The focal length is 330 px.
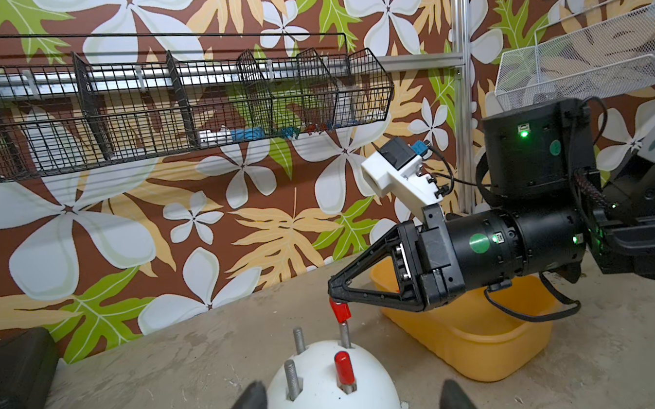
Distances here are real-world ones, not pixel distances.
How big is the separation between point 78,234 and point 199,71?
31.3cm

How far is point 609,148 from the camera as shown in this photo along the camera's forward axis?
0.605 meters

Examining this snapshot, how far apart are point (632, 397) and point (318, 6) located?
29.37 inches

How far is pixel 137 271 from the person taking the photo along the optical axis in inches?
23.60

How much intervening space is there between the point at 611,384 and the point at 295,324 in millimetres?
406

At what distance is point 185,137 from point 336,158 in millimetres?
308

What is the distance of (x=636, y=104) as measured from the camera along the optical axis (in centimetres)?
55.2

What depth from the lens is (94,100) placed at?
53.1cm

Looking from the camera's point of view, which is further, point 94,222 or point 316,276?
point 316,276

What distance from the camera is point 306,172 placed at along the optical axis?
0.719 meters

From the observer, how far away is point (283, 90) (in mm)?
659

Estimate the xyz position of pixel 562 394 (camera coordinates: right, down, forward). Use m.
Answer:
(0.246, 0.186, 0.315)

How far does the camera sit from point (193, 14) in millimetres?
582

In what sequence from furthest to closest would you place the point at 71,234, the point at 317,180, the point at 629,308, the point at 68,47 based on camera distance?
1. the point at 317,180
2. the point at 71,234
3. the point at 68,47
4. the point at 629,308

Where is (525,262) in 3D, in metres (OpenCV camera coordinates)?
(0.153, 0.042, 0.238)

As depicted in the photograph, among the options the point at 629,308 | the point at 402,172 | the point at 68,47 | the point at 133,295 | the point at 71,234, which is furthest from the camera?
the point at 133,295

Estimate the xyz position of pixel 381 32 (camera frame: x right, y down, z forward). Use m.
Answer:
(0.128, -0.368, 0.754)

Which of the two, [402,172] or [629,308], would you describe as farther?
[629,308]

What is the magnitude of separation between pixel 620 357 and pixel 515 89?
0.519 metres

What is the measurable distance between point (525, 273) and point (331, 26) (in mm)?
620

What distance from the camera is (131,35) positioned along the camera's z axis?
0.548 metres

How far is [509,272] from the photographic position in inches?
9.51

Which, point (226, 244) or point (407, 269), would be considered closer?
point (407, 269)
